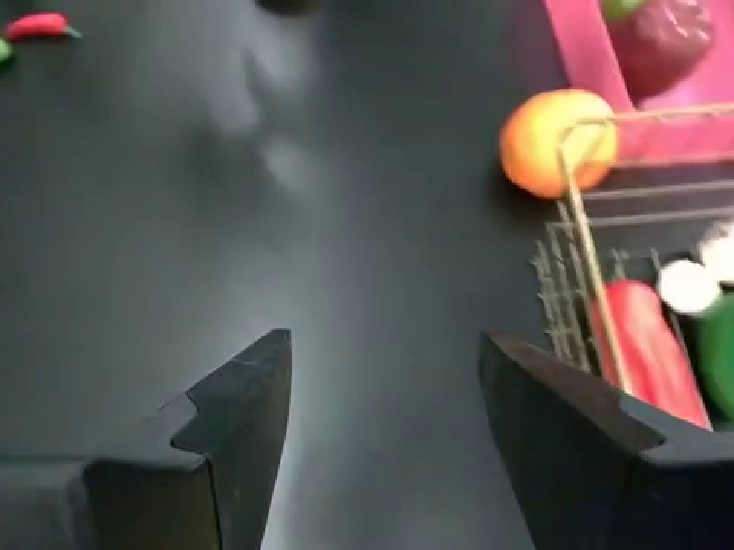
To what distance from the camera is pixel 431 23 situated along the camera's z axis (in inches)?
17.11

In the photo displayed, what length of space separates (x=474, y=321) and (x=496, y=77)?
0.21 meters

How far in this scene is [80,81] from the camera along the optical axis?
1.325ft

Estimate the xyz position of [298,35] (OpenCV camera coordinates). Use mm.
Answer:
(-59, -206, 426)

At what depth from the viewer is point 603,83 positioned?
35.2cm

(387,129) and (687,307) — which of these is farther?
(387,129)

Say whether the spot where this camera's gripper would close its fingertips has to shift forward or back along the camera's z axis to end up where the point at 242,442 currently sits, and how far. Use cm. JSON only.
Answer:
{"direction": "back", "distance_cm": 4.0}

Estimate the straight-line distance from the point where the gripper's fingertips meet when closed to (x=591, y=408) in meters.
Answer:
0.04

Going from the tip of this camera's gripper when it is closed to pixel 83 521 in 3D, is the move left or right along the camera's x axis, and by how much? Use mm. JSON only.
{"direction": "left", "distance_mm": 28}

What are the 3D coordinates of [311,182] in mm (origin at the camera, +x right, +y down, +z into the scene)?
(-43, -70, 376)

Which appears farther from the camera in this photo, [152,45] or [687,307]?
[152,45]

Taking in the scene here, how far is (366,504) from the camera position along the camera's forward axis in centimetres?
30.1

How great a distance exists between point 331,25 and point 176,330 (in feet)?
0.95

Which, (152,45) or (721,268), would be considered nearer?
(721,268)

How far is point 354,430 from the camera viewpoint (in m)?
0.32

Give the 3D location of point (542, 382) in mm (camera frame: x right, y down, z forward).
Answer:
(28, 17, 81)

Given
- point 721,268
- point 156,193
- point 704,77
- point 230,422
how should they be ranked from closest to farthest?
1. point 230,422
2. point 721,268
3. point 156,193
4. point 704,77

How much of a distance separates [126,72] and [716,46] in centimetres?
49.9

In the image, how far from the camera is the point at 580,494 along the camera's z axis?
0.235ft

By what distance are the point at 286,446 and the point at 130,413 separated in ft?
0.34

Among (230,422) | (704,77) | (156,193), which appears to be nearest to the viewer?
(230,422)

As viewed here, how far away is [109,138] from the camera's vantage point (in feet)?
1.26

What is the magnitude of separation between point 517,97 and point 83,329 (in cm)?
37.3

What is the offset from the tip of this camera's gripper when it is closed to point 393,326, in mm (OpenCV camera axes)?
(11, 17, 230)

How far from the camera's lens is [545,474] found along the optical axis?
0.266ft

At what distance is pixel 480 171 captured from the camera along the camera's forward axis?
15.12 inches

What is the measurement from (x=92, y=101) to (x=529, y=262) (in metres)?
0.37
